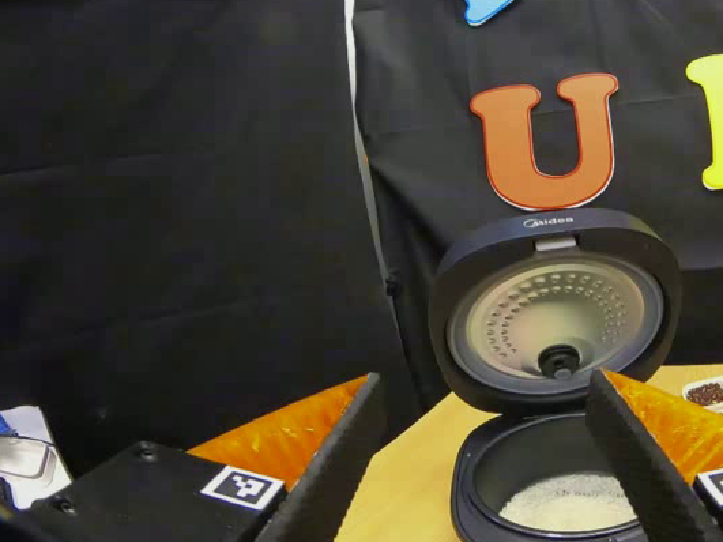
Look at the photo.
Find which of the point at [538, 372] and the point at [409, 203] lies farther from the camera.
(A) the point at [409, 203] (B) the point at [538, 372]

A

The point at [168, 158] is how far from the camera?
(A) 76.7 cm (B) 126.7 cm

A

What's the camera's distance to the point at [308, 332]?
(A) 366.4 cm (B) 704.3 cm (C) 190.6 cm (D) 99.2 cm

D

How far off is the point at [377, 316] from whoever took this picture?
(A) 59.2 cm (B) 31.5 cm (C) 111.1 cm (D) 208.5 cm

C

How far does the point at [445, 441] lie from the point of view of this shot?
(A) 60.7 cm (B) 89.3 cm

A

Give me the depth of the point at [409, 116].
(A) 55.9 cm (B) 97.4 cm (C) 32.0 cm (D) 169.9 cm

B

